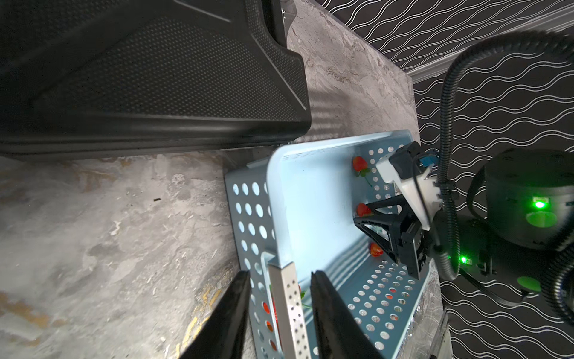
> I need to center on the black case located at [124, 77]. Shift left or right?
Left!
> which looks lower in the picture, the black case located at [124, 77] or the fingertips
The fingertips are lower in the picture.
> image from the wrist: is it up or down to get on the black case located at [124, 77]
Shift up.
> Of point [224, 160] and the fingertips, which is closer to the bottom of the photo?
The fingertips are closer to the bottom edge than point [224, 160].
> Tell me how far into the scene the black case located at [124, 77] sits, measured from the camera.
Its depth is about 90 mm.
